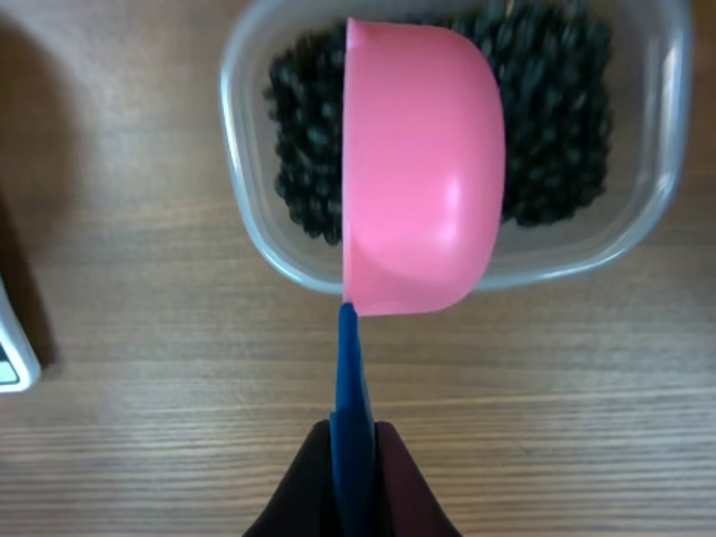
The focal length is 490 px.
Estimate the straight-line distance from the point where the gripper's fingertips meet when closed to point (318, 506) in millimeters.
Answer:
34

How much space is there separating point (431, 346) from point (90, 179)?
0.212 metres

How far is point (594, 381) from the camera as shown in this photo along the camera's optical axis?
10.97 inches

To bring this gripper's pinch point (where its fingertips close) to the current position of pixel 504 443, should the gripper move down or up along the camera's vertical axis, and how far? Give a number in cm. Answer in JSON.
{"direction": "down", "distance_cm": 7.3}

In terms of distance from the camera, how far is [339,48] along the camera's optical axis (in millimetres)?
186

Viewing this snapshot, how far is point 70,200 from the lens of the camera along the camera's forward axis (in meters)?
0.267

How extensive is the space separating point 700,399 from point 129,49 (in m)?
0.365

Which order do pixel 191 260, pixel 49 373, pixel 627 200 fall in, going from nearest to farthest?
1. pixel 627 200
2. pixel 191 260
3. pixel 49 373

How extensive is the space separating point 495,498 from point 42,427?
12.03 inches

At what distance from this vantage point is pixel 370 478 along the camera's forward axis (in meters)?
0.072

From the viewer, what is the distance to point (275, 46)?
0.579 feet

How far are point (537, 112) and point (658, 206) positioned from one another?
6.1cm

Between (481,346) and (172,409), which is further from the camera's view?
(172,409)

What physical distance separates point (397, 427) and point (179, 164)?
7.85 inches

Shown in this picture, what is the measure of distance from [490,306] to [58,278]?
0.252 m

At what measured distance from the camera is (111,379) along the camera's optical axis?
305 mm

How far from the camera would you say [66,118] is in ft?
0.830

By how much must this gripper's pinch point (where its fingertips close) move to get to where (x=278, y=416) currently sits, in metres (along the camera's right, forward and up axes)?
(-0.050, 0.210, -0.059)

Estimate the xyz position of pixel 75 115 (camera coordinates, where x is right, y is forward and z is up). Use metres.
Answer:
(-0.149, 0.252, 0.081)

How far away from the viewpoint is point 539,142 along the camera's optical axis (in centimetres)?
20.4

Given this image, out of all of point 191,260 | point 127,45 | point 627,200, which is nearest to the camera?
point 627,200

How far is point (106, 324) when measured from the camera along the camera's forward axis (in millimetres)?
292

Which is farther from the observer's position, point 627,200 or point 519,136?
point 519,136

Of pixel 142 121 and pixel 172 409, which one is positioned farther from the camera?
pixel 172 409

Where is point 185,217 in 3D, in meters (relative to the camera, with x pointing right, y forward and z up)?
(-0.095, 0.266, 0.028)

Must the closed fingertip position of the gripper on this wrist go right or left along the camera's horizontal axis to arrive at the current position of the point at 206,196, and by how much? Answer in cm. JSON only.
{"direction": "left", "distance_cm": 8.1}

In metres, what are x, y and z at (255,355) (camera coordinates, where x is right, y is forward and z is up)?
(-0.061, 0.291, -0.052)
